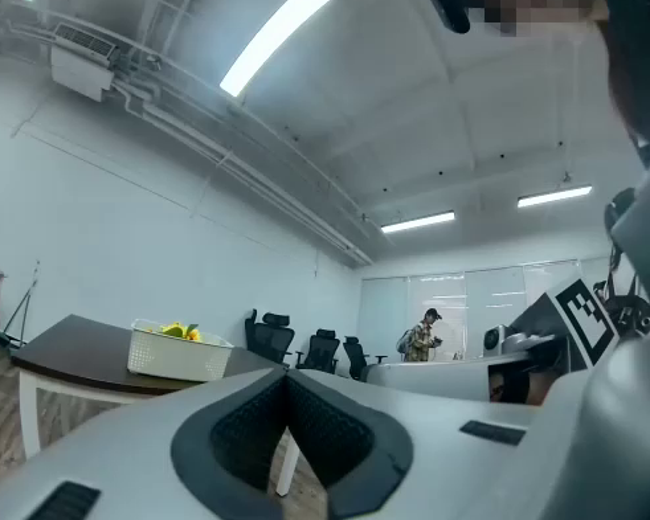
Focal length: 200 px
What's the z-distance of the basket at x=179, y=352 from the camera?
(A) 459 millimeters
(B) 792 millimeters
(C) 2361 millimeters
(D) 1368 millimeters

A

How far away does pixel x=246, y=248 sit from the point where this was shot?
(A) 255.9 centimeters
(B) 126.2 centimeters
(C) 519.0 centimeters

A

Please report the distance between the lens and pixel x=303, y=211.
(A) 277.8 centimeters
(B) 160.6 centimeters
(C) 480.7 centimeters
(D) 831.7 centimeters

A

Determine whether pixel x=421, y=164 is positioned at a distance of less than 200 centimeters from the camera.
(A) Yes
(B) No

B

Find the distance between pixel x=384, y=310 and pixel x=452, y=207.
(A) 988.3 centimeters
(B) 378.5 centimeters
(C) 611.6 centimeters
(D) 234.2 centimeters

D

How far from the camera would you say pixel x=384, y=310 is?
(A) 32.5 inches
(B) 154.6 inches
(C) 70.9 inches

B

